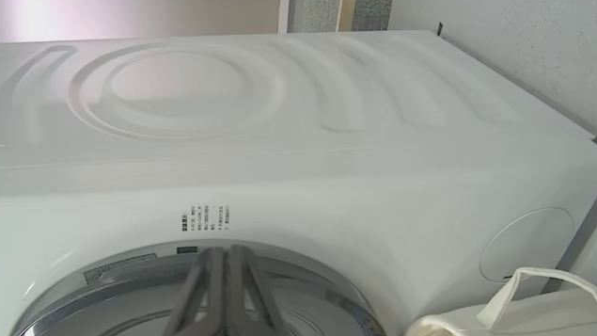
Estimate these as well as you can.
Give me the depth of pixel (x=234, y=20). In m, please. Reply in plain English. Pixel (x=234, y=20) appears at a camera distance of 1.338 m.
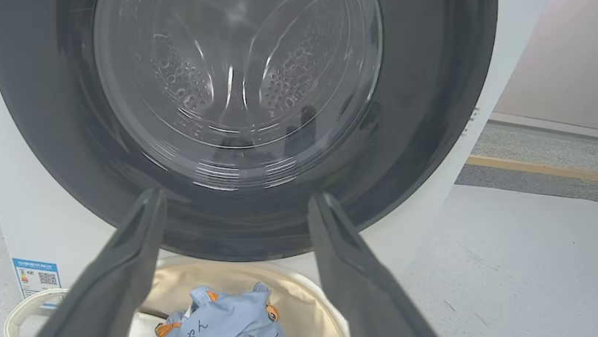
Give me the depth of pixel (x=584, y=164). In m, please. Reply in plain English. Pixel (x=584, y=164) appears at a camera distance of 1.409 m.
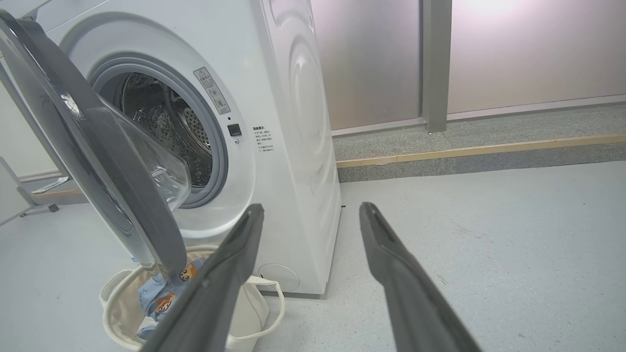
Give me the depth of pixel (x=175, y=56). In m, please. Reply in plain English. Pixel (x=175, y=56) appears at a camera distance of 0.421 m.
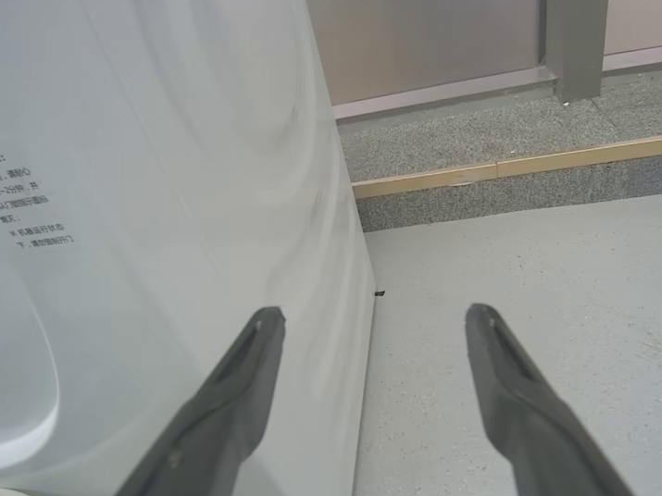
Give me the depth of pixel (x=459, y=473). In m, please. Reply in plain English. Pixel (x=459, y=473) appears at a camera distance of 0.518 m.
